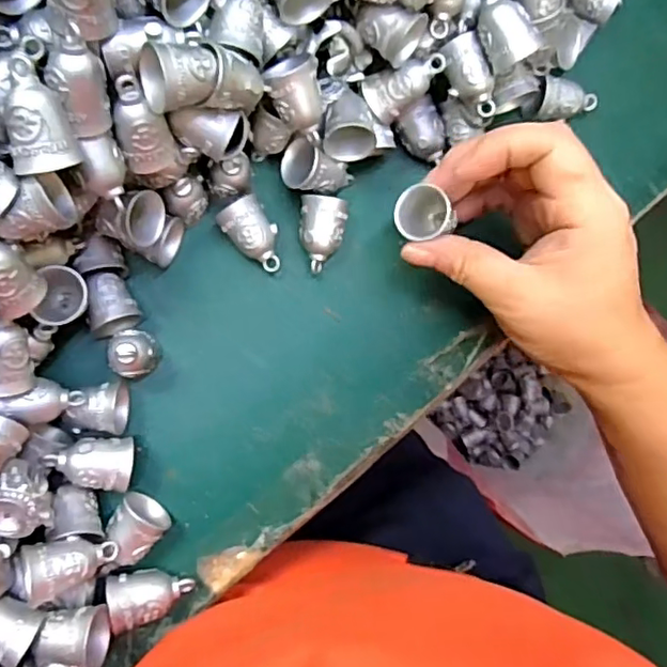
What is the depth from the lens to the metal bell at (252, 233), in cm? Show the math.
Opposite edges: (230, 202), (278, 270)
Actual span parallel to the image plane ≈ 4.1 cm
Span in pixels = √((278 − 230)² + (270 − 202)²) = 83 px
Focal length ≈ 630 px
Depth = focal length × actual span / span in pixels = 630 × 4.1 / 83 = 31.1 cm
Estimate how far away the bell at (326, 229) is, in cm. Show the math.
Opposite edges: (323, 194), (318, 274)
Actual span parallel to the image plane ≈ 4.0 cm
Span in pixels = √((323 − 318)² + (274 − 194)²) = 80 px
Depth = focal length × actual span / span in pixels = 630 × 4.0 / 80 = 31.5 cm
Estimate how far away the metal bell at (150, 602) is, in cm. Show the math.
Opposite edges: (105, 601), (195, 585)
Actual span parallel to the image plane ≈ 4.1 cm
Span in pixels = √((195 − 105)² + (601 − 585)²) = 91 px
Depth = focal length × actual span / span in pixels = 630 × 4.1 / 91 = 28.4 cm
